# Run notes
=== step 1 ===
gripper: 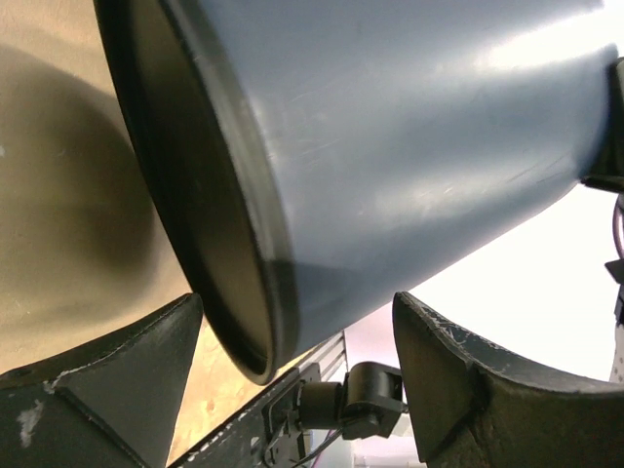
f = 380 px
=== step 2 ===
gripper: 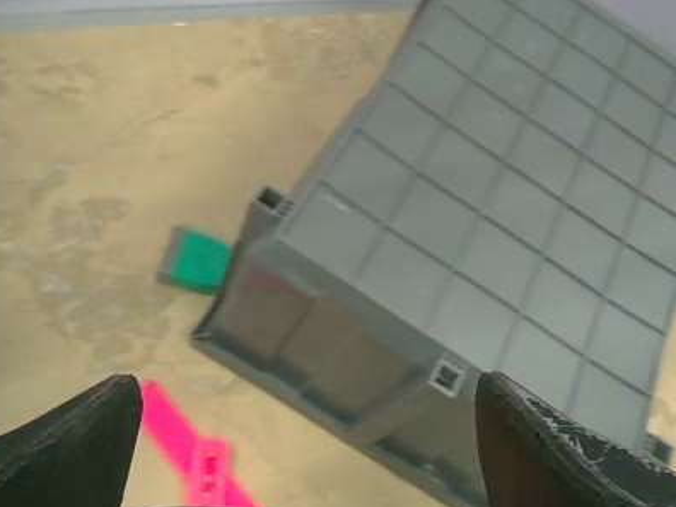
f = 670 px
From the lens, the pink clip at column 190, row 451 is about 464 mm away.
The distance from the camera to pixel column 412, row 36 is 488 mm.
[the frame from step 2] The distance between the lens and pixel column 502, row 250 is 421 mm.
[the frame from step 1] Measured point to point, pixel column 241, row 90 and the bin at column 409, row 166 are 70 mm apart.
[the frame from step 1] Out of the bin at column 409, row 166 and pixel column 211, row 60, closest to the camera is pixel column 211, row 60.
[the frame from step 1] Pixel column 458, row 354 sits 86 mm from the camera.
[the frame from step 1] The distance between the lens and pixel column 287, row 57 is 119 mm.
